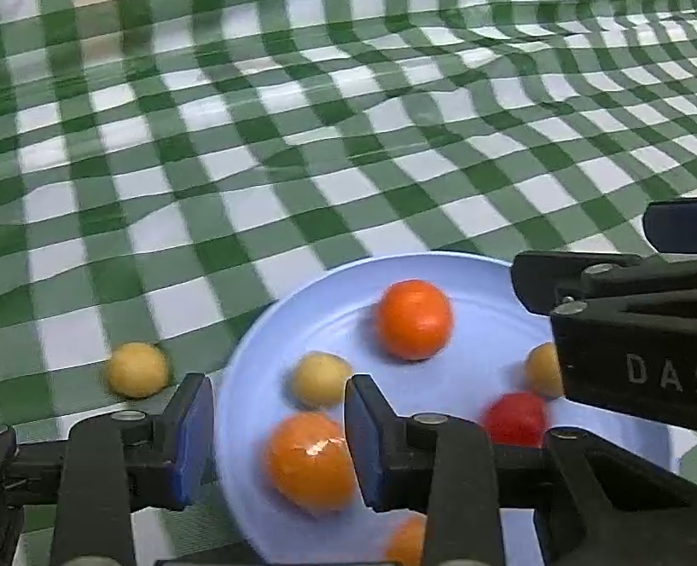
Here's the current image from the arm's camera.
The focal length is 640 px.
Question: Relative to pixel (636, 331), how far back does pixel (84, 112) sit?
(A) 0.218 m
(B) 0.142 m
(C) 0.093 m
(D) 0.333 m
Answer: D

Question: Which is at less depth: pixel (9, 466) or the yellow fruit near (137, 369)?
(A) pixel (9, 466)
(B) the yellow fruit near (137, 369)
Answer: A

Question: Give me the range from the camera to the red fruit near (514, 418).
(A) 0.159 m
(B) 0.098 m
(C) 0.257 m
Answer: C

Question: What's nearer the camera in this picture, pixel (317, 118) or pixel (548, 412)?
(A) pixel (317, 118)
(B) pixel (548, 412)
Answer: B

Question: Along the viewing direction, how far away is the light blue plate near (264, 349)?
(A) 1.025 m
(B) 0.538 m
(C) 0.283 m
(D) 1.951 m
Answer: C

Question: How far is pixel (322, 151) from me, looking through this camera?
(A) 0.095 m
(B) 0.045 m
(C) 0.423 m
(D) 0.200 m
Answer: C

